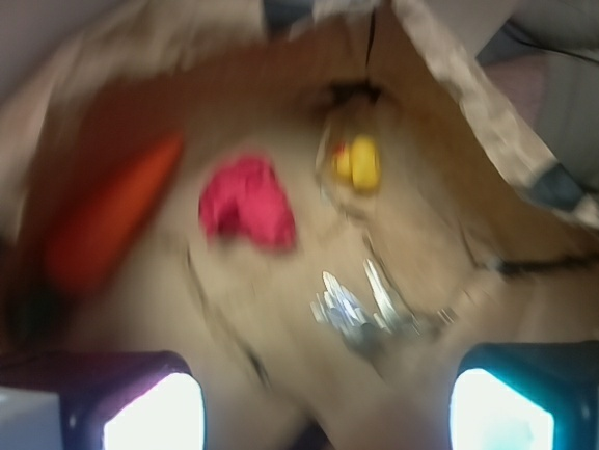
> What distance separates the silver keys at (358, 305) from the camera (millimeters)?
217 millimeters or so.
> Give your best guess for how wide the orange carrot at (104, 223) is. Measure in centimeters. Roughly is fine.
Close to 3 centimeters.
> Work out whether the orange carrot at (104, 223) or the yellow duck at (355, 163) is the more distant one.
The yellow duck, by depth.
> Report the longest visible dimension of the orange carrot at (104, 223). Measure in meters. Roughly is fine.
That's around 0.10 meters.
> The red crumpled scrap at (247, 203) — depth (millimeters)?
Roughly 177 millimeters from the viewpoint.
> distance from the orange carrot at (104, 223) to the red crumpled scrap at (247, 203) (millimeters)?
They're about 76 millimeters apart.
